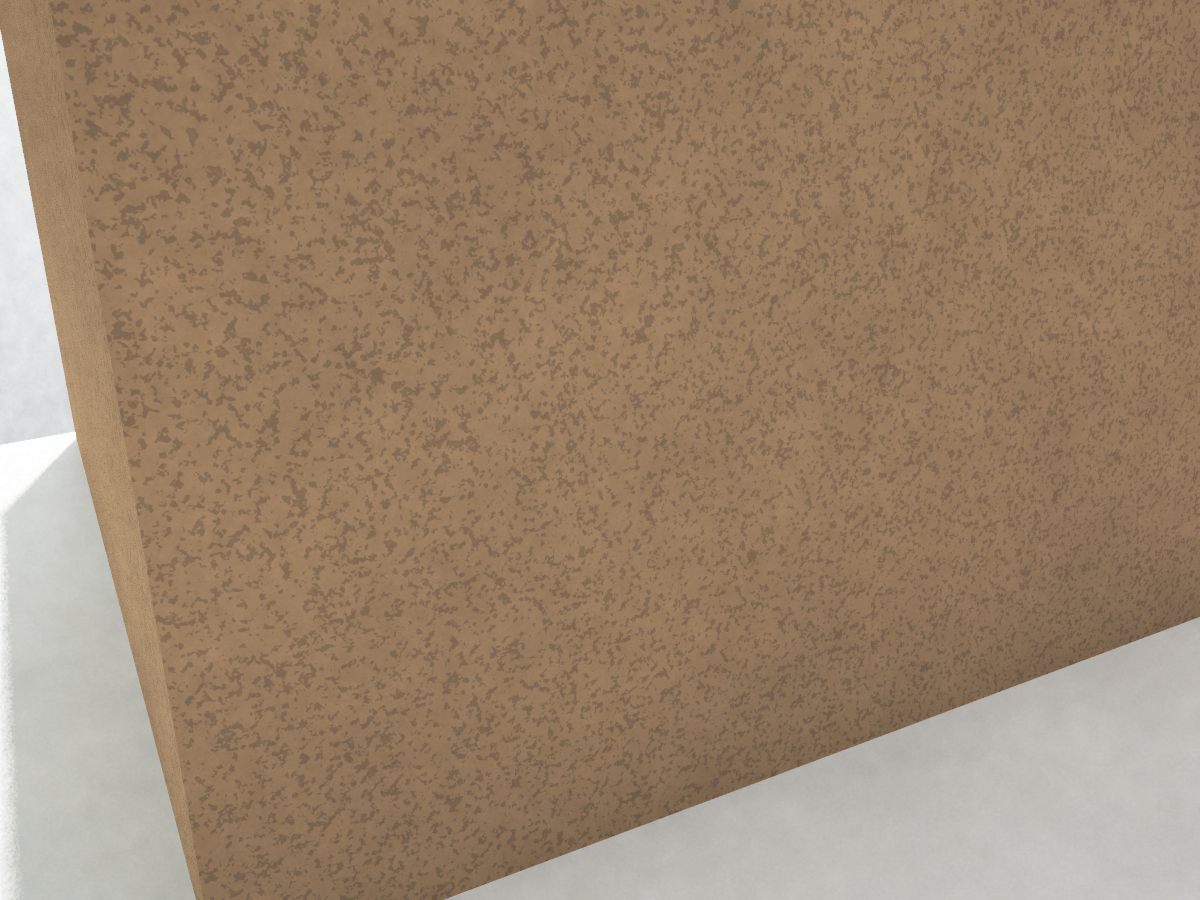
Q: how much further back is pixel 970,655 compared to pixel 704,567
[inches] Round it.
A: 2 in
Q: how far away is pixel 140,609 from the camera in this shot
[inches] Round it.
A: 9 in
Q: If I drew a straight line from pixel 970,655 to pixel 140,609, how long would it be in inches? Round it.
A: 8 in
Q: Work out whether pixel 744,347 or pixel 1018,661 is the more distant one.
A: Pixel 1018,661
Q: Depth to pixel 350,391, please. [inches] Round it.
A: 7 in
Q: Give the depth of pixel 239,424 relative to the camera. [inches] Round it.
A: 7 in
